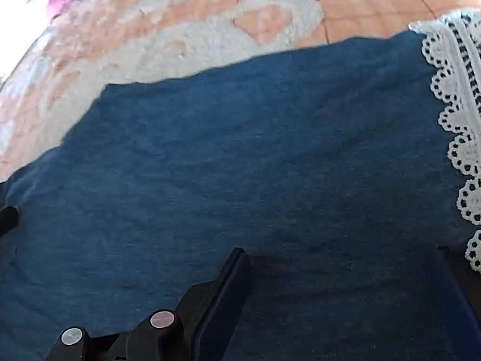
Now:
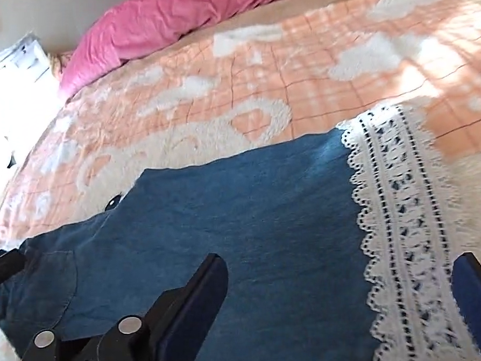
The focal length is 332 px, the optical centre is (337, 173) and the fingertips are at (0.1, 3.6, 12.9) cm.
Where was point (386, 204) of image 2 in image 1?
out of view
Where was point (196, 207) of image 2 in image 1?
[168, 144]
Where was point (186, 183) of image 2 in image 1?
[161, 104]
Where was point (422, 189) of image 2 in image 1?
out of view
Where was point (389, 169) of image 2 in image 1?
out of view
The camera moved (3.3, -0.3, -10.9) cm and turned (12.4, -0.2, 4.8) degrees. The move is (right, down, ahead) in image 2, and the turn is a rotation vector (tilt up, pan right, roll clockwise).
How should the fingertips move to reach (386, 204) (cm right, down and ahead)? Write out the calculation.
In image 1: out of view, so can't triangulate
Depth ≈ 21.9 cm
Right of the camera = (x - centre x) * depth / focal length = (386 - 337) * 21.9 / 332 = 3.2 cm
Down from the camera = (y - centre y) * depth / focal length = (204 - 173) * 21.9 / 332 = 2.0 cm
From the fingertips = (right, down, depth) - fingertips = (3.2, 2.0, 21.9) - (0.1, 3.6, 12.9) = (3.1, -1.6, 9.0) cm
Between the fingers? no
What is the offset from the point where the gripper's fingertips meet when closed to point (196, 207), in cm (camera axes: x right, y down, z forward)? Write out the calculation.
In image 1: (168, 144)
Lens distortion: large, but it mostly cancels out here
Without the rotation = (168, 144) rotated by (-12.4, 0.2, -4.8) degrees = (169, 230)
Parallax in x = 169 - 196 = -27 px
Pixels from centre = 169 - 337 = -168 px
Depth = (focal length * move right - pixels from centre * move ahead) / parallax = (332 * 3.3 - (-168) * (-10.9)) / (-27) = (1095.6 - 1831.2) / (-27) = -735.6 / (-27) = 27.2 cm
Right of the camera ≈ -12.3 cm
Down from the camera ≈ 3.0 cm
From the fingertips = (right, down, depth) - fingertips = (-12.3, 3.0, 27.2) - (0.1, 3.6, 12.9) = (-12.4, -0.6, 14.3) cm
Between the fingers? no
